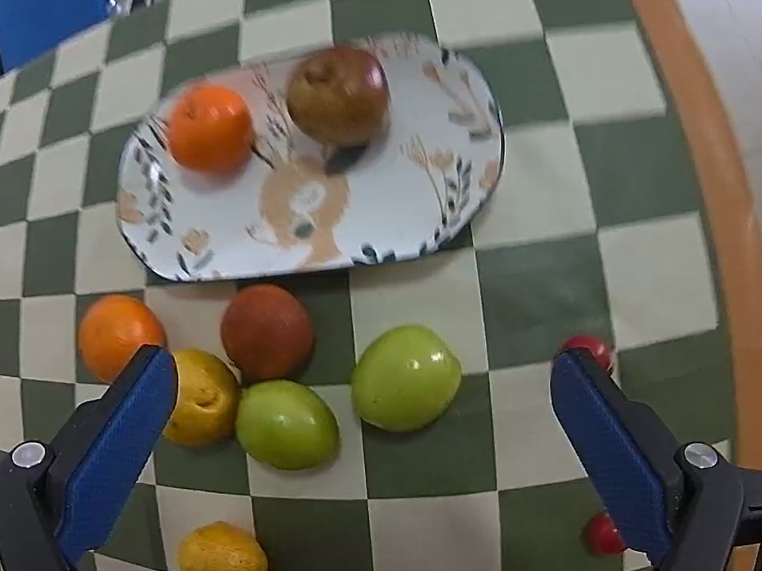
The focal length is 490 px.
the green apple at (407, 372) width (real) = 5.8 cm
